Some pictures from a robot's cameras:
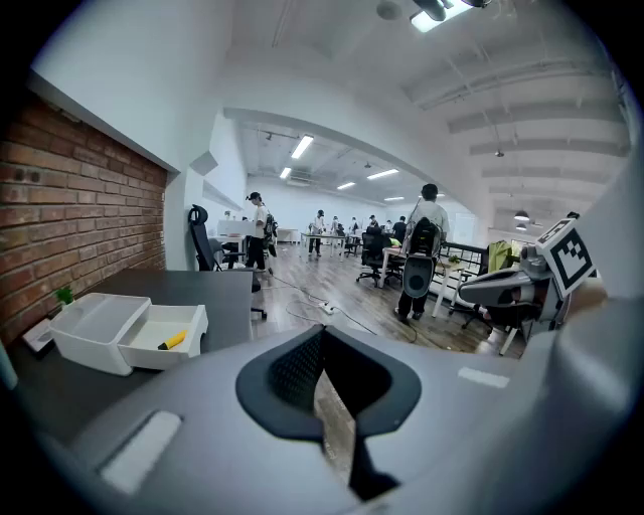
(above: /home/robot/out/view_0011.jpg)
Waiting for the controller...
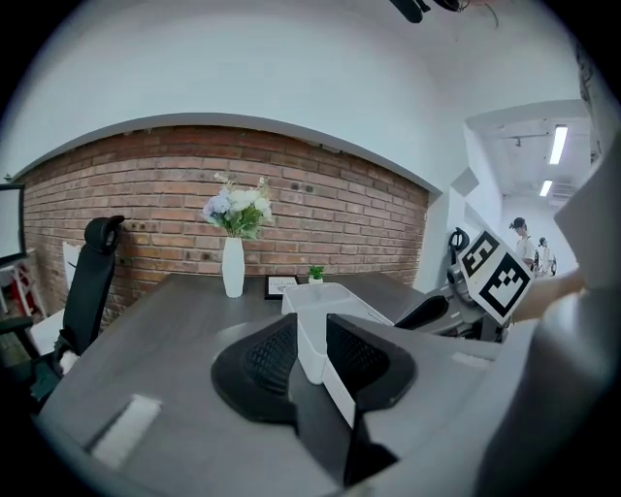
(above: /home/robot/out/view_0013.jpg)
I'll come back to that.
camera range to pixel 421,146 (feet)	2.4
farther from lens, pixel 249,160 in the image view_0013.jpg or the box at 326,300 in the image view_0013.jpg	pixel 249,160 in the image view_0013.jpg
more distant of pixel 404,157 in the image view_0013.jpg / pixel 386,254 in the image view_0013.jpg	pixel 386,254 in the image view_0013.jpg
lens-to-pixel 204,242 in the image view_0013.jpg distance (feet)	1.8
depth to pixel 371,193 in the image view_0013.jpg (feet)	2.7
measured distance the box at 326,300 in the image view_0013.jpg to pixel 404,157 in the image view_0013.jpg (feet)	2.8
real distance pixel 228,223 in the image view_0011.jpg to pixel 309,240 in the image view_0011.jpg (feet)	8.4
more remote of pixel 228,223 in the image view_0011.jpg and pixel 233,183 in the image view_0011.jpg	pixel 233,183 in the image view_0011.jpg
